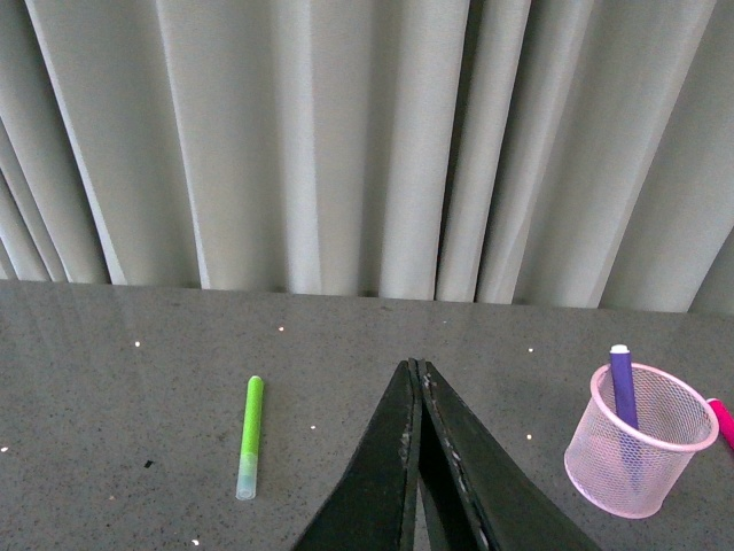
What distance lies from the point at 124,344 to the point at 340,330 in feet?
0.838

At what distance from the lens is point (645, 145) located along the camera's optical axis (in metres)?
0.521

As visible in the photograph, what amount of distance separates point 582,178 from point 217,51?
18.20 inches

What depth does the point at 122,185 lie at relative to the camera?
0.562 metres

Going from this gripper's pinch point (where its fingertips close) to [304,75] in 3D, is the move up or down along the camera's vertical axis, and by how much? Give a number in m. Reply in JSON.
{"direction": "up", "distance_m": 0.244}

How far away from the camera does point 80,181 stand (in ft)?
1.867

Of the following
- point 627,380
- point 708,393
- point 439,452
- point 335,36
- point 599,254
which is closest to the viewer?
point 439,452

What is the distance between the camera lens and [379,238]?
2.089 feet

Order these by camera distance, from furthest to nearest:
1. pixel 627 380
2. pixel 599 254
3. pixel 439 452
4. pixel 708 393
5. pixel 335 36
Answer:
pixel 599 254, pixel 708 393, pixel 335 36, pixel 627 380, pixel 439 452

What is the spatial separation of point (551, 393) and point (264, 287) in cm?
41.3

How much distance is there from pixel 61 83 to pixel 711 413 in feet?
2.211

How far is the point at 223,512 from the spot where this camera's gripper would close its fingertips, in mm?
329

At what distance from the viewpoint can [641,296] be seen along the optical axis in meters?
0.673

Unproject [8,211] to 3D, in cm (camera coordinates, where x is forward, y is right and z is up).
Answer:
(58.0, -45.8, 9.0)

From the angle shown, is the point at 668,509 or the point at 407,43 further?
the point at 407,43

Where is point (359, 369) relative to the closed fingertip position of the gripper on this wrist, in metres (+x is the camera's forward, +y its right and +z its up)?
(0.416, -0.017, -0.076)

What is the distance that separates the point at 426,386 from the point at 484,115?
48.2 cm

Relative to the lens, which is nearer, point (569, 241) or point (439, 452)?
point (439, 452)

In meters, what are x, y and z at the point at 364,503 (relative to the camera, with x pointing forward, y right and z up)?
(0.060, 0.000, -0.029)

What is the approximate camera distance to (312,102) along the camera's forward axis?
0.501 m

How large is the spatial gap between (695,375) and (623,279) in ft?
0.560

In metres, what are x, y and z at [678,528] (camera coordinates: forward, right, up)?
(0.372, 0.255, -0.202)

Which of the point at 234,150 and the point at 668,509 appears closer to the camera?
the point at 668,509

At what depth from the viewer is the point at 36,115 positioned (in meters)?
0.510

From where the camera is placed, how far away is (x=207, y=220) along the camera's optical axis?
0.580 meters

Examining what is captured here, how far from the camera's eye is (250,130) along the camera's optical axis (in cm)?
55.1

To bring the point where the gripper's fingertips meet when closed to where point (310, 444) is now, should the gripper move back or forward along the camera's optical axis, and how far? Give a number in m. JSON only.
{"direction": "forward", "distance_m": 0.322}
